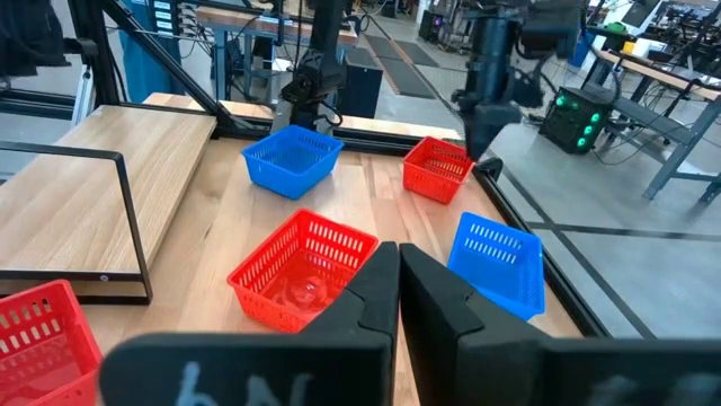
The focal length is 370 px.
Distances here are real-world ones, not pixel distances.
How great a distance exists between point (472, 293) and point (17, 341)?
41.4cm

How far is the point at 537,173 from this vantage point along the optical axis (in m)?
2.802

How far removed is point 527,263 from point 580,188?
8.700 feet

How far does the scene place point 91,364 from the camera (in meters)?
0.283

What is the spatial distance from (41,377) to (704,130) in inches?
138.74

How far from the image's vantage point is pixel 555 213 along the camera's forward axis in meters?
2.338

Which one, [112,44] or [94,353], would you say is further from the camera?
[112,44]

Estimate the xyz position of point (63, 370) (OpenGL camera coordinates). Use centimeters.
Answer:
(-25.8, -14.7, -31.1)

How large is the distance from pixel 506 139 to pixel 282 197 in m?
3.105

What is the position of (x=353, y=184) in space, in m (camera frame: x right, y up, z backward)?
(-0.011, 0.031, -0.653)

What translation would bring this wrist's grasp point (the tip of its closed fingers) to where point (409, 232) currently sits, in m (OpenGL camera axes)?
(0.067, -0.030, -0.453)

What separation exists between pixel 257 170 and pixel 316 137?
144 mm

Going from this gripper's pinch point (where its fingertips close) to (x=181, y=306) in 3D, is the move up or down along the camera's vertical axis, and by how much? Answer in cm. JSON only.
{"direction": "down", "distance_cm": 9.4}

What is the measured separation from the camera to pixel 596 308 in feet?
5.511

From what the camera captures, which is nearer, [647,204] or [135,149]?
[135,149]

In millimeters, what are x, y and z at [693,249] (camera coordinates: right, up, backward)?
(2131, -307, -2270)

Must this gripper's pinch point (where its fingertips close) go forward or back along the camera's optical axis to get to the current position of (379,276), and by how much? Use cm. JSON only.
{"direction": "back", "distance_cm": 2.9}

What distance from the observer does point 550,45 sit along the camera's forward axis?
46.8cm

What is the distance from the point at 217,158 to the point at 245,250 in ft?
0.808

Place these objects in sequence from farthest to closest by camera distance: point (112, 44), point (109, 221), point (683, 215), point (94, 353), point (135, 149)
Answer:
point (683, 215) > point (112, 44) > point (135, 149) > point (109, 221) > point (94, 353)

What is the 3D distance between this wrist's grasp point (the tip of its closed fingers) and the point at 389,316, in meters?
0.047

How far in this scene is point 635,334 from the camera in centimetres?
158.5

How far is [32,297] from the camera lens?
12.11 inches

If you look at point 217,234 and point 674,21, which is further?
point 674,21

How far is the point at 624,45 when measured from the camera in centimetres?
311.7

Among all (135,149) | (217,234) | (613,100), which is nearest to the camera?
(217,234)

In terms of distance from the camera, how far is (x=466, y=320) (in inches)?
2.43
